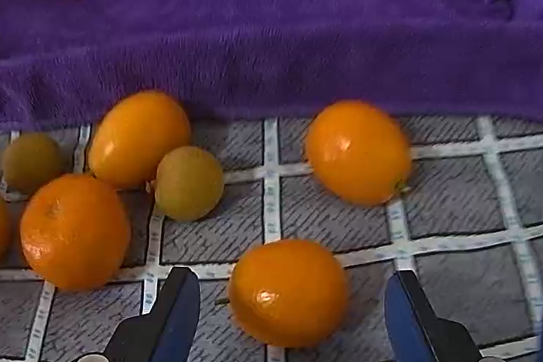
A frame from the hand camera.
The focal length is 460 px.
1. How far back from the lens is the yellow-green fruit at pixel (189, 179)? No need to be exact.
149 mm
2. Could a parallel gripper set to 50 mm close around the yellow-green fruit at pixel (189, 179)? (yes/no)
yes
